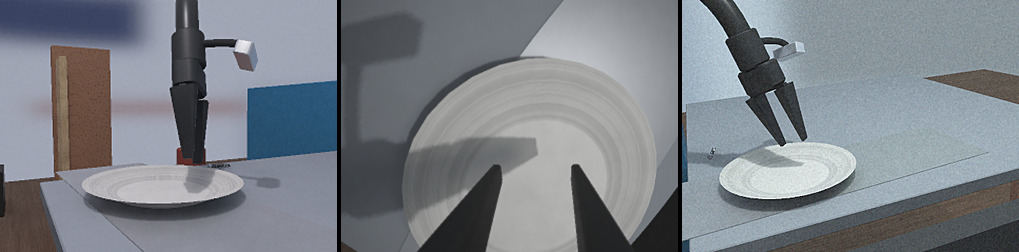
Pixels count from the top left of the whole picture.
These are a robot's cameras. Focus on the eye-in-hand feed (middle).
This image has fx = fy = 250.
the plate sideways correction - Left: 0.003 m.
the plate ahead of fingertips along the gripper's pointing direction - 0.049 m.
